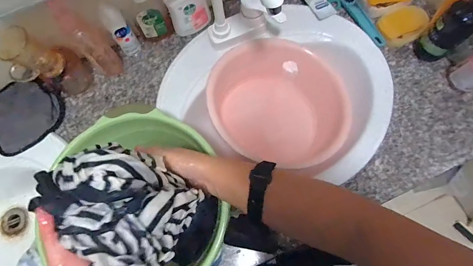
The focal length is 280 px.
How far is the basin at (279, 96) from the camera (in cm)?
63.1
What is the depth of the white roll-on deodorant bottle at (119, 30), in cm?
62.6
